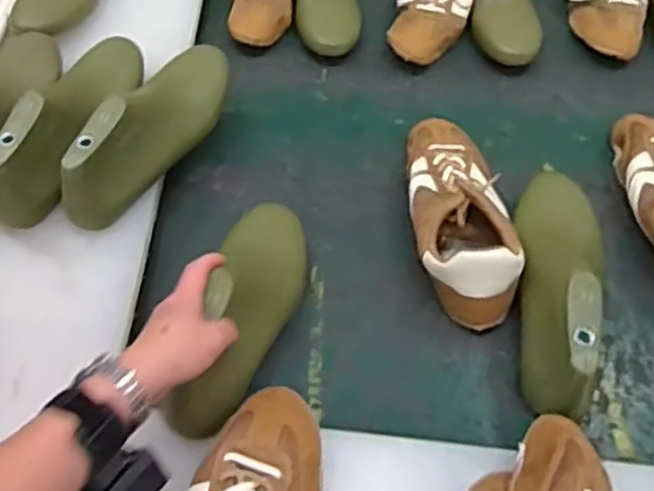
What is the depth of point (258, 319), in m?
0.572
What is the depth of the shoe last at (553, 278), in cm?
66.1
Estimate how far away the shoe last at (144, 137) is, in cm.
73.0
